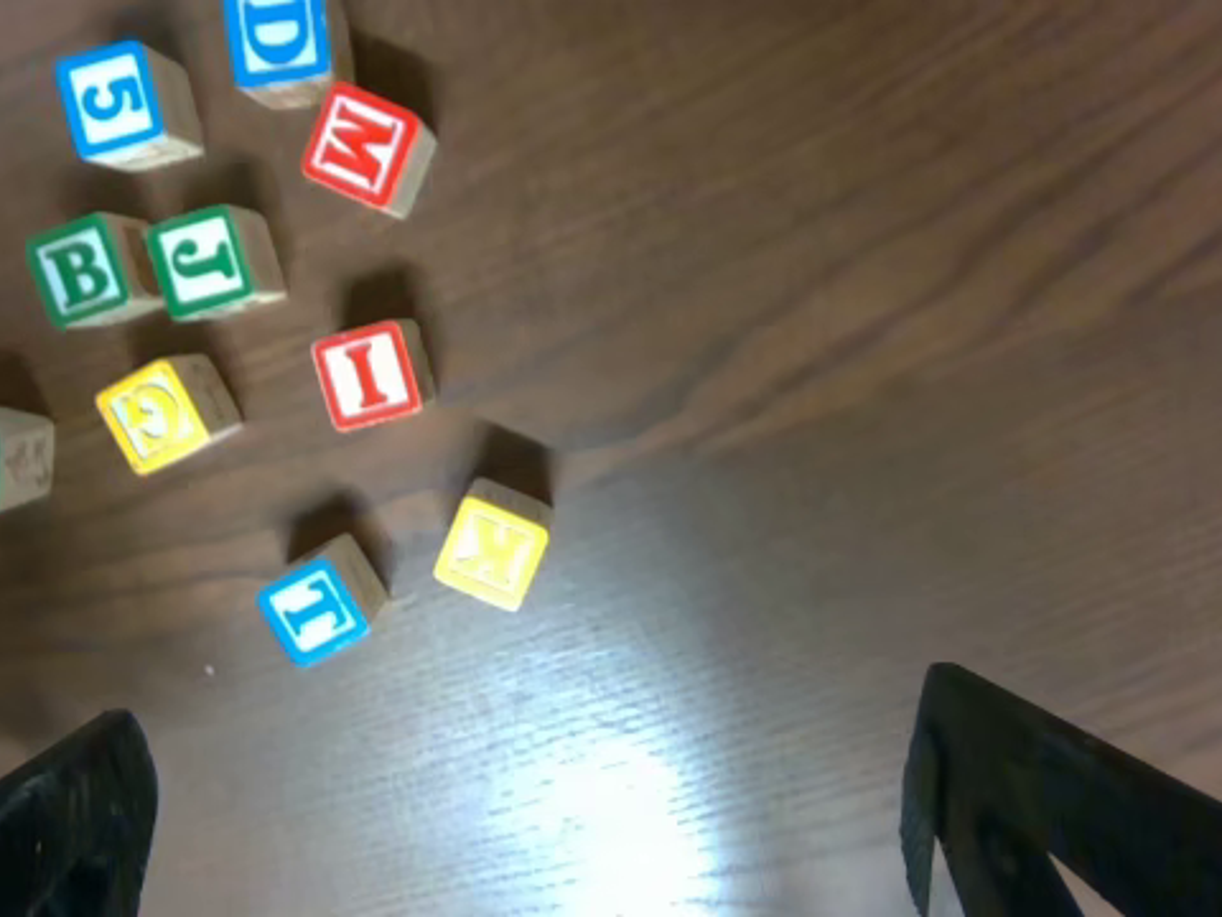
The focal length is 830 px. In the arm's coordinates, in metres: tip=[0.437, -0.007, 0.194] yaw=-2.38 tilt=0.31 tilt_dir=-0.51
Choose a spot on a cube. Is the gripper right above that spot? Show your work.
Cube: pixel (126, 87)
Going straight down, the gripper lands at: (563, 480)
Offset right in the picture: about -0.137 m
Offset up in the picture: about 0.126 m
Picture right, in the arm's axes = (cos(yaw), sin(yaw)) = (cos(-2.38), sin(-2.38)) = (-0.724, -0.690)
Picture up, in the arm's axes = (-sin(yaw), cos(yaw)) = (0.690, -0.724)
Move = offset right * picture right + offset up * picture up = -0.137 * (-0.724, -0.690) + 0.126 * (0.690, -0.724) = (0.186, 0.003) m
New position = tip + move = (0.437, -0.007) + (0.186, 0.003) = (0.623, -0.004) m
Length of the move = sqrt(0.186^2 + 0.003^2) = 0.186 m
Lined up (within 0.02 m)? 0.186 >= 0.02, so no
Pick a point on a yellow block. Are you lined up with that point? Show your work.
Yellow block: pixel (495, 548)
Going straight down, the gripper lands at: (563, 480)
Offset right in the picture: about -0.021 m
Offset up in the picture: about -0.019 m
Picture right, in the arm's axes = (cos(yaw), sin(yaw)) = (cos(-2.38), sin(-2.38)) = (-0.724, -0.690)
Picture up, in the arm's axes = (-sin(yaw), cos(yaw)) = (0.690, -0.724)
Move = offset right * picture right + offset up * picture up = -0.021 * (-0.724, -0.690) + (-0.019) * (0.690, -0.724) = (0.002, 0.028) m
New position = tip + move = (0.437, -0.007) + (0.002, 0.028) = (0.439, 0.021) m
Length of the move = sqrt(0.002^2 + 0.028^2) = 0.028 m
Lined up (within 0.02 m)? 0.028 >= 0.02, so no
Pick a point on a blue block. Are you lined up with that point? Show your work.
Blue block: pixel (314, 615)
Going straight down, the gripper lands at: (563, 480)
Offset right in the picture: about -0.082 m
Offset up in the picture: about -0.044 m
Picture right, in the arm's axes = (cos(yaw), sin(yaw)) = (cos(-2.38), sin(-2.38)) = (-0.724, -0.690)
Picture up, in the arm's axes = (-sin(yaw), cos(yaw)) = (0.690, -0.724)
Move = offset right * picture right + offset up * picture up = -0.082 * (-0.724, -0.690) + (-0.044) * (0.690, -0.724) = (0.029, 0.088) m
New position = tip + move = (0.437, -0.007) + (0.029, 0.088) = (0.466, 0.081) m
Length of the move = sqrt(0.029^2 + 0.088^2) = 0.093 m
Lined up (within 0.02 m)? 0.093 >= 0.02, so no
